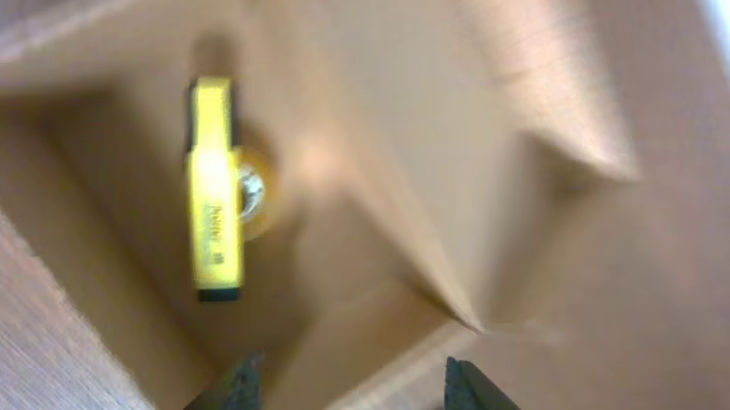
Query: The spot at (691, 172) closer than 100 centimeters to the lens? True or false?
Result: true
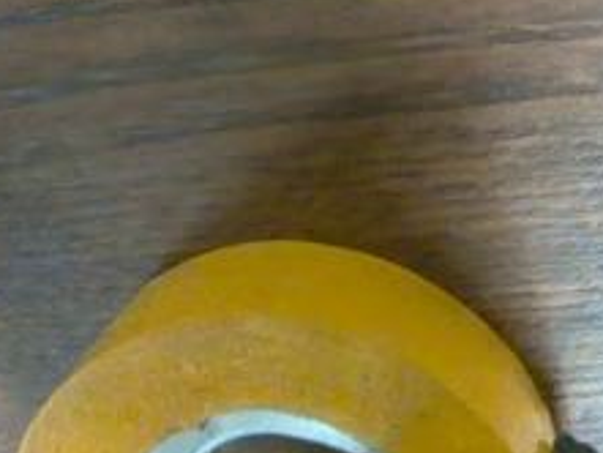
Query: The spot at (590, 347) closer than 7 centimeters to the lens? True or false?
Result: false
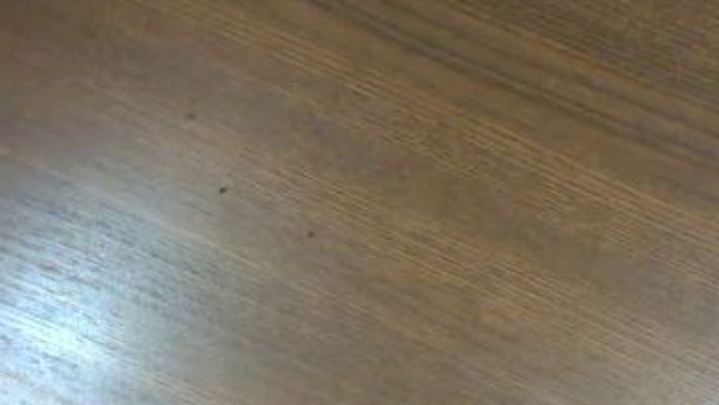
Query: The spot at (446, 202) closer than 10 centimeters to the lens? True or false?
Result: false
